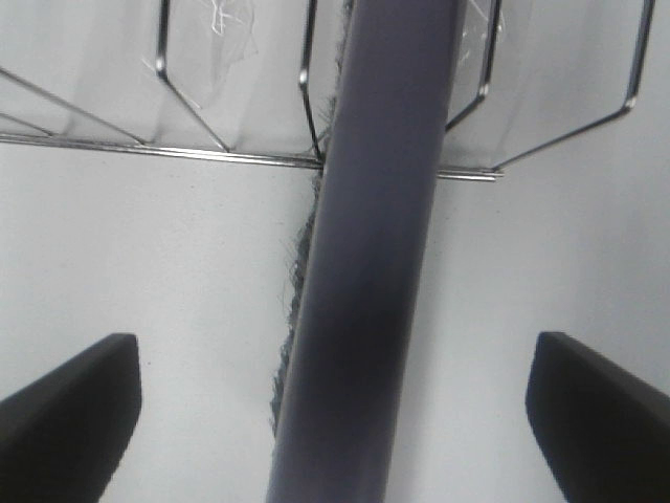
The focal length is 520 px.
If you stretched a string from the spot at column 149, row 217 straight to the spot at column 245, row 268, how long would it be?
A: 3 cm
B: 5 cm
C: 10 cm
D: 7 cm
-> B
Can you tell how far the spot at column 149, row 217 is from the camera?
A: 11 cm
B: 5 cm
C: 23 cm
D: 2 cm
-> C
What depth would a depth sensor at the camera report for the spot at column 559, row 131?
A: 10 cm
B: 23 cm
-> B
Estimate the distance from the camera to the spot at column 38, row 332.
A: 23 cm
B: 12 cm
C: 6 cm
-> A
